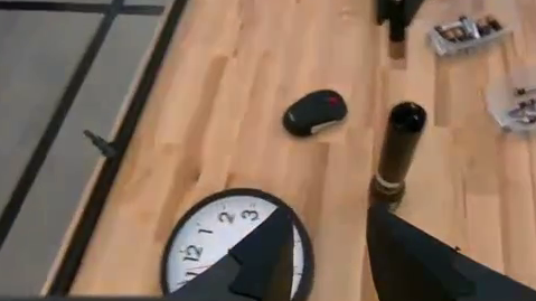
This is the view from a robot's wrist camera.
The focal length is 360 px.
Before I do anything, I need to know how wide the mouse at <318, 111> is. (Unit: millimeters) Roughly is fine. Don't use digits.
sixty-one millimetres
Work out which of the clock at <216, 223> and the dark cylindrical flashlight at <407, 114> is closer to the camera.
the dark cylindrical flashlight
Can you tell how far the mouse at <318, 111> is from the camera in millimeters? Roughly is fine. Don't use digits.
five hundred eighty-two millimetres
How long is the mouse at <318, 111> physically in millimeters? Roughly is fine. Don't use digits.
one hundred seven millimetres
